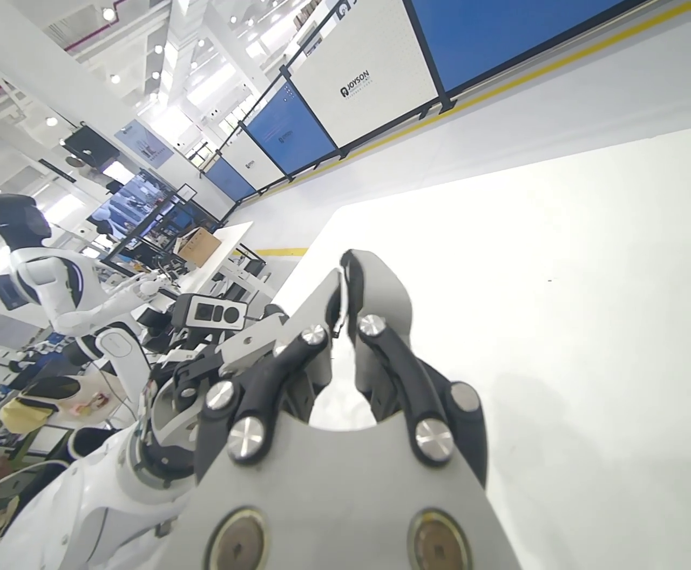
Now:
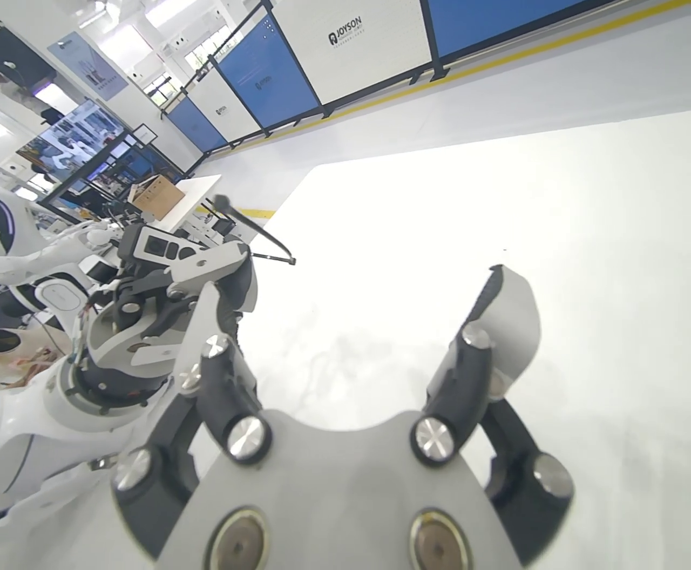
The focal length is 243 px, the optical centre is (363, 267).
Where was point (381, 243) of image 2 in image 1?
[413, 281]
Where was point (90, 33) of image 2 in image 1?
[145, 118]
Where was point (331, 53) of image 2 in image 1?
[344, 104]
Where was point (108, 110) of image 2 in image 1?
[158, 176]
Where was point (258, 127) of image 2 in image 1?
[282, 174]
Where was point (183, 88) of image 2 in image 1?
[218, 150]
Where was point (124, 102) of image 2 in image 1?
[170, 167]
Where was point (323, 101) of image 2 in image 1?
[339, 145]
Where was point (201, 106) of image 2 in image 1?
[232, 163]
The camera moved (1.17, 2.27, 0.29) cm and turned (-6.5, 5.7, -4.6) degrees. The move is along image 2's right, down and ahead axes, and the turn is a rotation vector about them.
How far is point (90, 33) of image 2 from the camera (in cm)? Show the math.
In image 1: (145, 118)
Lens distortion: too large to triangulate
Depth: about 322.7 cm
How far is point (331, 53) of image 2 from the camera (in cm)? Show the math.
In image 1: (344, 104)
Lens distortion: small
Without the rotation = (344, 104) rotated by (6.5, -5.7, 4.6) degrees = (332, 56)
Disparity in y = 56 - 53 = 3 px, too small to triangulate
Depth: about 228.6 cm
